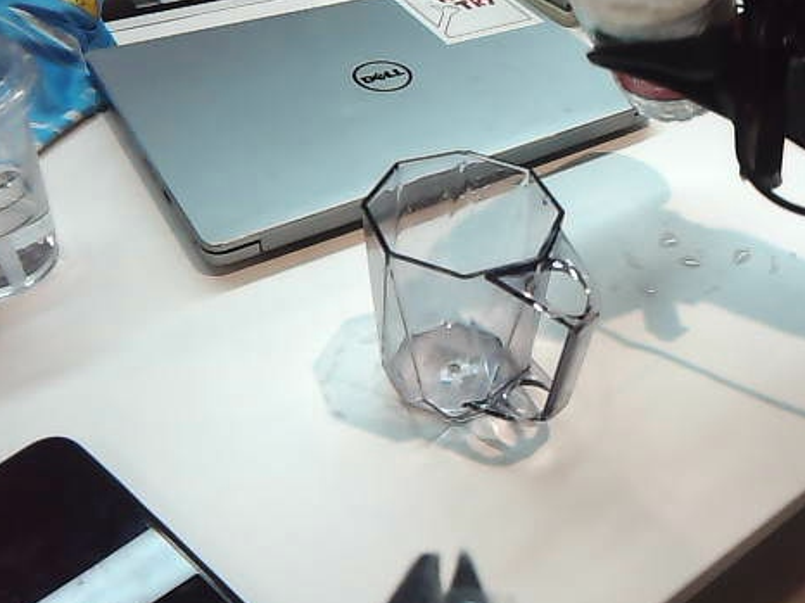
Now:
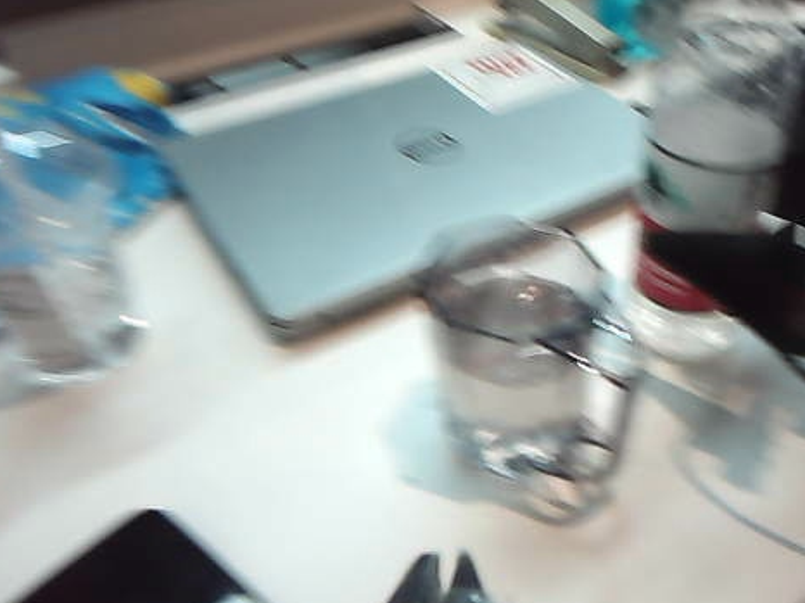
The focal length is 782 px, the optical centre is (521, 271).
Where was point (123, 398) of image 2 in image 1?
[34, 320]
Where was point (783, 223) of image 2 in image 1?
moved
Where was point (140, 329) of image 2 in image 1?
[57, 249]
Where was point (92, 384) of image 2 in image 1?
[0, 305]
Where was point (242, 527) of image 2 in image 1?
[158, 460]
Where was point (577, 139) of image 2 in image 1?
[539, 78]
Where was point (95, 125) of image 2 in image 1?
[23, 30]
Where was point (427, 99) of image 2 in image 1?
[383, 27]
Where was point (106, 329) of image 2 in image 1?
[19, 247]
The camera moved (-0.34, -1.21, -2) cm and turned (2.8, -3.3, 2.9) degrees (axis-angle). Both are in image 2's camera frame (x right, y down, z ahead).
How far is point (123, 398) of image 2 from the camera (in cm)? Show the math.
In image 1: (34, 320)
Lens distortion: small
Without the rotation = (34, 320) rotated by (-2.8, 3.3, -2.9) degrees = (96, 379)
Parallax in x = 96 - 123 = -27 px
Pixels from centre = 96 - 521 = -425 px
Depth = (focal length · move right - pixels from centre · move ahead) / parallax = (782 · (-0.34) - (-425) · (-2)) / (-27) = (-265.88 - 850) / (-27) = -1115.88 / (-27) = 41.3 cm
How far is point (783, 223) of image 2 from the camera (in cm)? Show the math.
In image 1: it moved, so can't triangulate
Depth by eye ≈ 35.5 cm
